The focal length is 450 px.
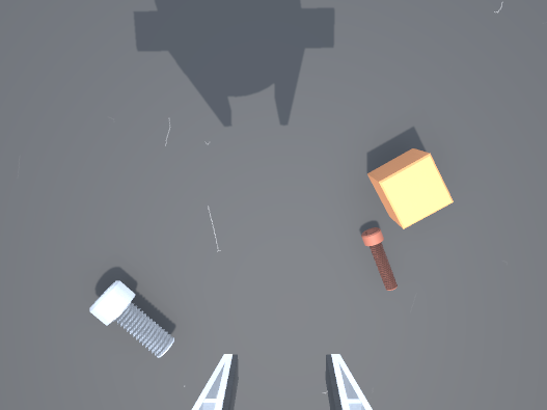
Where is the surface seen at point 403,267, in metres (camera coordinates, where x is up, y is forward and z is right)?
(-0.050, 0.360, 0.104)

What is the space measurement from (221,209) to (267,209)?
0.035 meters

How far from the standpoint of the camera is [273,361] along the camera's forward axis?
0.377 m

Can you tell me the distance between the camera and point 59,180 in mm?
340

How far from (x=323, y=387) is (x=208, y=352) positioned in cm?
10.4

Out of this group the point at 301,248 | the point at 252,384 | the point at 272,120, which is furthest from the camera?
the point at 252,384

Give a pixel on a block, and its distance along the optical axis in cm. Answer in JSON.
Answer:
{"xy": [410, 187], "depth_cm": 30.6}

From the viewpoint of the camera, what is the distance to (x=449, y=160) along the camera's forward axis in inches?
13.46

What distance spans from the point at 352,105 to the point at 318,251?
11.5 cm

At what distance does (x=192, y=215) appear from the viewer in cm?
34.8

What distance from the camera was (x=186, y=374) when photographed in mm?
378

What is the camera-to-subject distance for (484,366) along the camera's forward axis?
38.1cm

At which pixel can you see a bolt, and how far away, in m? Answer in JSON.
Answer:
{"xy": [380, 256], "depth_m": 0.345}

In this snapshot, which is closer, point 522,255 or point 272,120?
point 272,120

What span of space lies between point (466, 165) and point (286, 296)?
0.173 metres

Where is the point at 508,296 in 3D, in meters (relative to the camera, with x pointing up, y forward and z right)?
(-0.075, 0.367, 0.193)

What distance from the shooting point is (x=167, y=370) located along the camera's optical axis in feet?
1.235

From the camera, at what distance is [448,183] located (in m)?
0.346
